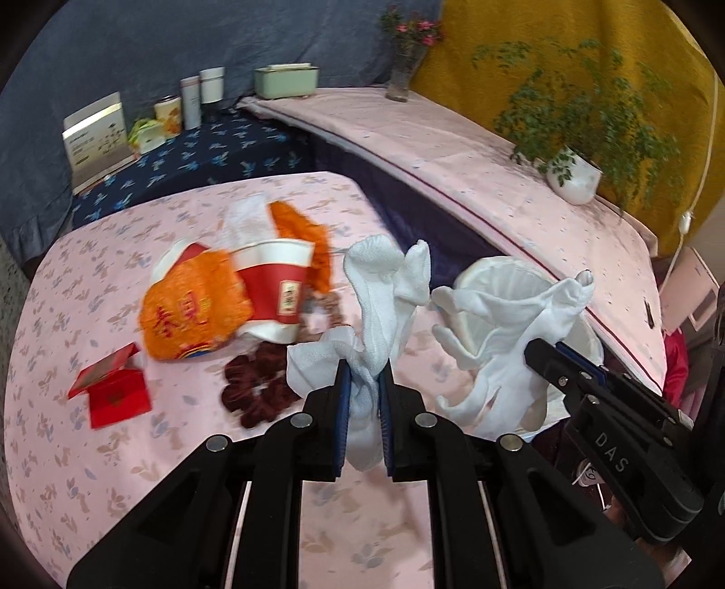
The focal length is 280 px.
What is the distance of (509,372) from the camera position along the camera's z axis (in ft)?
0.52

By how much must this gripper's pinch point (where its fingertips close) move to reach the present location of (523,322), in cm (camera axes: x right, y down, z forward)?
(9.8, -1.7, 1.9)

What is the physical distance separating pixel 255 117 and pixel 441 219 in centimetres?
72.5

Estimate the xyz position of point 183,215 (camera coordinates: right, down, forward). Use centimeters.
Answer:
(-28.3, -12.3, 35.9)

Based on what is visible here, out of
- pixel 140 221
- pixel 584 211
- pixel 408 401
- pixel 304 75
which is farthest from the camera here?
pixel 304 75

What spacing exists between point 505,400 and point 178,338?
275 mm

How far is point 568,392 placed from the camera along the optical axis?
0.11 meters

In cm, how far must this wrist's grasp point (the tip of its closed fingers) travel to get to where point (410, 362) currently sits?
15.5

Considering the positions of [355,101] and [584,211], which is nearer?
[584,211]

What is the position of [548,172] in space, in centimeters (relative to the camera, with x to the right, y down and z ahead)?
(51.5, -33.8, 59.5)

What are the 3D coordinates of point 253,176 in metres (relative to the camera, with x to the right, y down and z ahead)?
(-0.304, -0.328, 0.682)

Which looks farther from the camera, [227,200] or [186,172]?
[186,172]

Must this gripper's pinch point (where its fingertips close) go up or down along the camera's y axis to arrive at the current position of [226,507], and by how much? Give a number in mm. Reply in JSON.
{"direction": "down", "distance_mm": 17}

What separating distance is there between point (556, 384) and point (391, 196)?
2.230 ft

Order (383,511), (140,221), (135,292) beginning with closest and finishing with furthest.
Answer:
(383,511) < (135,292) < (140,221)

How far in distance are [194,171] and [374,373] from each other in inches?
25.87

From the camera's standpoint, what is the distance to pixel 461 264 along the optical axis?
2.278 ft

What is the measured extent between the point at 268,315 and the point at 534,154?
0.74 m

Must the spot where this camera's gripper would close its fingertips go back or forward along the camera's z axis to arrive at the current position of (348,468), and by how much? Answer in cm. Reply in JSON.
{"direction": "forward", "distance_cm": 7.1}

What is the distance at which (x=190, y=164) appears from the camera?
52.8 centimetres

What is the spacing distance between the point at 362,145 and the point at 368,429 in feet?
1.82

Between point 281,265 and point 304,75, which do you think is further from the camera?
point 304,75

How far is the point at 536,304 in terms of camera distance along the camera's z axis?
0.473 ft

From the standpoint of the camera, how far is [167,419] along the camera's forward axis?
0.632 ft

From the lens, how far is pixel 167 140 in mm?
611

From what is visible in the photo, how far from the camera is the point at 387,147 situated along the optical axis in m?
0.51

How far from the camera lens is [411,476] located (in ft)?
0.21
